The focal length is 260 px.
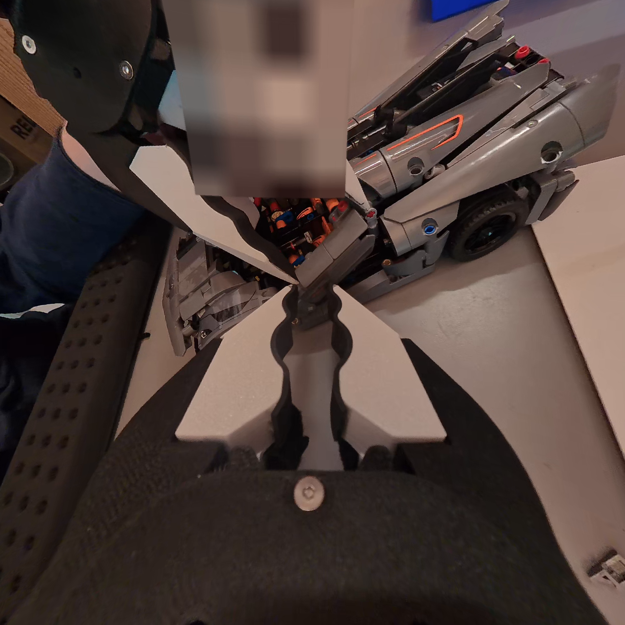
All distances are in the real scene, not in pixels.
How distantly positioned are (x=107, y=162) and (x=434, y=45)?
12.95 inches

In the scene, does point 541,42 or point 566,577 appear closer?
point 566,577

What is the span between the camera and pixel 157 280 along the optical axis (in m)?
0.284

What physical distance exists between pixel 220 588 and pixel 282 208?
0.626 feet

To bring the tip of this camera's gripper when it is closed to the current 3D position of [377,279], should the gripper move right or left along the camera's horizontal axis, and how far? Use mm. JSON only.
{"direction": "right", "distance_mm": 40}

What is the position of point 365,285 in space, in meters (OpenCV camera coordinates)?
(0.034, -0.017, 0.167)

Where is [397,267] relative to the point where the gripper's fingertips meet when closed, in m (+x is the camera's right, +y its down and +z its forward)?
(0.050, -0.012, 0.003)

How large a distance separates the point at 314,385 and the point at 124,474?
0.426ft

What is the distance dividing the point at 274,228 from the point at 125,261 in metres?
0.199

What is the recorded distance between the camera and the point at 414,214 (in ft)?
0.451

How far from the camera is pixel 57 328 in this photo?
34.5 cm

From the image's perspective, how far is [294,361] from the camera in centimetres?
19.0

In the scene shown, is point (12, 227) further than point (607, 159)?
Yes

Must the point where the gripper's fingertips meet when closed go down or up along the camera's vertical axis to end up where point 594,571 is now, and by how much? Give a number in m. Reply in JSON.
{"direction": "down", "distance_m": 0.117}

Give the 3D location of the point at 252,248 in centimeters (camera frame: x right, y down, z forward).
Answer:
(-3.2, -3.4, 14.0)

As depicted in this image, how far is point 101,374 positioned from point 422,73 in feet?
1.034

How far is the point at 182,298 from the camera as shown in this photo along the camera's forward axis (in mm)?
191

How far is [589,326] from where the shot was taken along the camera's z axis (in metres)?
0.134

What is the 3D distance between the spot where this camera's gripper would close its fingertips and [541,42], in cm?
29.0

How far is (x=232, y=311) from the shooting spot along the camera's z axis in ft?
0.542

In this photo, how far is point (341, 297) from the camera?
0.118 metres

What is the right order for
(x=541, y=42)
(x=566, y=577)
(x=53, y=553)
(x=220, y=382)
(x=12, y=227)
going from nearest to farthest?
(x=566, y=577)
(x=220, y=382)
(x=53, y=553)
(x=541, y=42)
(x=12, y=227)

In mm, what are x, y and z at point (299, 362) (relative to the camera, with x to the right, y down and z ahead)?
(-9, 36, 188)

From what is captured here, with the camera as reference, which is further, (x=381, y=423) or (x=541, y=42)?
(x=541, y=42)

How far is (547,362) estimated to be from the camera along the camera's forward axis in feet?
0.451

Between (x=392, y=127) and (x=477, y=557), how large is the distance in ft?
0.550

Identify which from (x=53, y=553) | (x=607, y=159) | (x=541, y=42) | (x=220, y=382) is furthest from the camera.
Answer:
(x=541, y=42)
